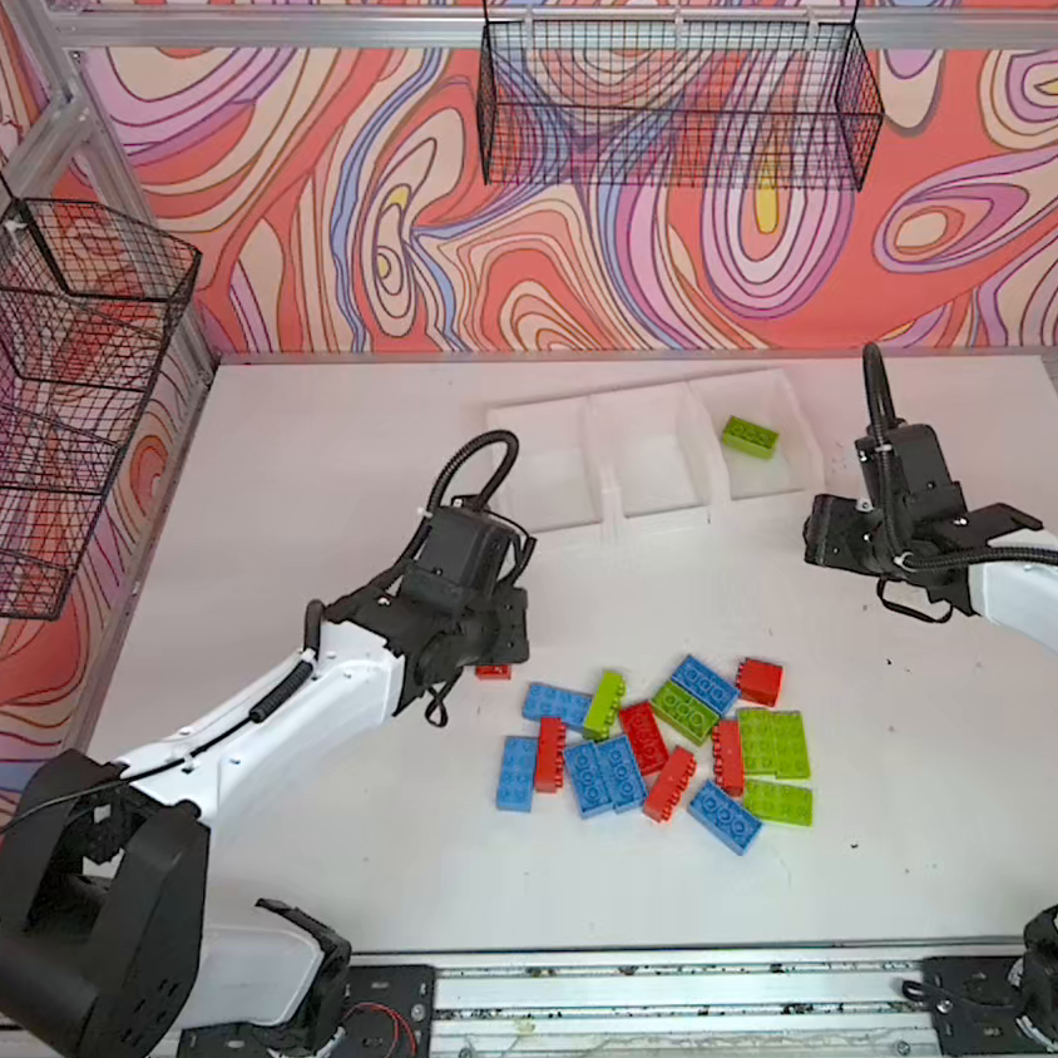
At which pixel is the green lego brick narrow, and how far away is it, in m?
(611, 685), 0.913 m
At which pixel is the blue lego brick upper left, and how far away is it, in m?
(569, 706), 0.905 m
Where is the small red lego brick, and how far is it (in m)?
(756, 680), 0.924 m
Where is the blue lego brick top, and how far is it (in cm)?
(711, 688), 91.9 cm
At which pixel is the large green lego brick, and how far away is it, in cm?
(774, 740), 89.4 cm
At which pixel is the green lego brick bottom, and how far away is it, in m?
(770, 802), 0.852 m
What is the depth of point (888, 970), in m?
0.783
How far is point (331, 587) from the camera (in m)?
0.644
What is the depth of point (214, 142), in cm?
103.4
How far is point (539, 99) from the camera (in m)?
1.024
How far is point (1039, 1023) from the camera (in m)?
0.721
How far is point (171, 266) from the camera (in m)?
0.884
